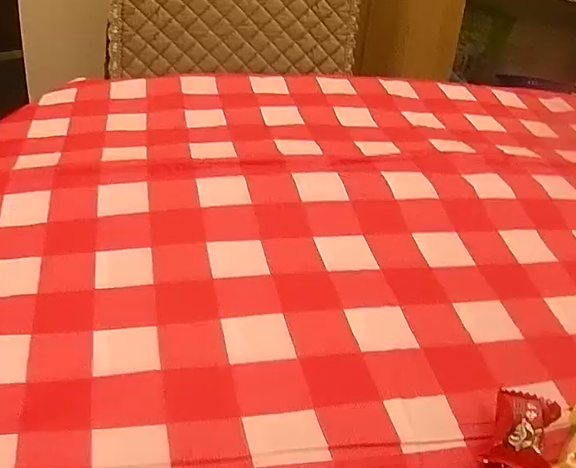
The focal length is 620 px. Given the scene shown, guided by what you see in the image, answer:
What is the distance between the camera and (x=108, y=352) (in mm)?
240

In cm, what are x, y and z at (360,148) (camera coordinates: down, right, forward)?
(-5.7, 4.8, 40.6)

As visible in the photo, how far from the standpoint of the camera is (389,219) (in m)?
0.339

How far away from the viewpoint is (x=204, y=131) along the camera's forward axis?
41.0 centimetres

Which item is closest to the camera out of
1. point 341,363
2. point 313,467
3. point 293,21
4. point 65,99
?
point 313,467

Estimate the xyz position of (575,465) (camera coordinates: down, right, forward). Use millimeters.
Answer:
(82, 108, 201)

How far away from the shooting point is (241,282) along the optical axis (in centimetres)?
28.4

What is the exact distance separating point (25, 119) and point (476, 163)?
31.7cm

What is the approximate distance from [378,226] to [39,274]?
176 mm

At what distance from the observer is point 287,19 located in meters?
1.030

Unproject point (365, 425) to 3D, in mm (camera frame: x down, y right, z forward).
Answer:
(70, 29, 220)

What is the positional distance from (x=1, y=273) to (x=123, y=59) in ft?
2.604

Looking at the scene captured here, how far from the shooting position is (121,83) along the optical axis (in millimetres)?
472

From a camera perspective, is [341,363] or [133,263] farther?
[133,263]

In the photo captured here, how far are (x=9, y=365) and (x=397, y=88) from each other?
0.388 metres

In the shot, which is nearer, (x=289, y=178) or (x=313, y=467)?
(x=313, y=467)

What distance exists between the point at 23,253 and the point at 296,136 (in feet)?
0.654

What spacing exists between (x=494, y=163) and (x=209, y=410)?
0.276m

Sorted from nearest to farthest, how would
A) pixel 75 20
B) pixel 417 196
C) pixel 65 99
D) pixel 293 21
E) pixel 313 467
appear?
1. pixel 313 467
2. pixel 417 196
3. pixel 65 99
4. pixel 293 21
5. pixel 75 20

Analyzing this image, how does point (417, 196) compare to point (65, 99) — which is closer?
point (417, 196)

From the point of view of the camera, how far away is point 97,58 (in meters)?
1.225

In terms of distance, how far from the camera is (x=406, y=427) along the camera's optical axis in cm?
22.1

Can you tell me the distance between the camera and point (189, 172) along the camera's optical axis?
14.16 inches
